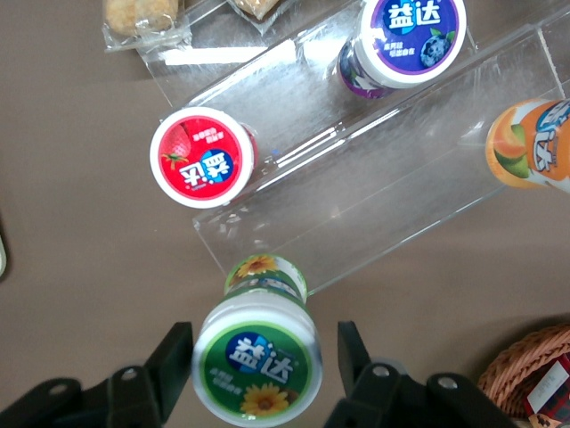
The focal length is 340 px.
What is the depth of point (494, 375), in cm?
36.6
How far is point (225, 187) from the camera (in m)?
0.187
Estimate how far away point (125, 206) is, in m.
0.361
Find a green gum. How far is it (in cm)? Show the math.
Pixel: (257, 362)
Edge pixels: (196, 341), (319, 341)
Size in pixels = 319 − 196 = 123 px
Real size ≈ 5.0 cm
Depth = focal length × real size / size in pixels = 340 × 5.0 / 123 = 13.8 cm
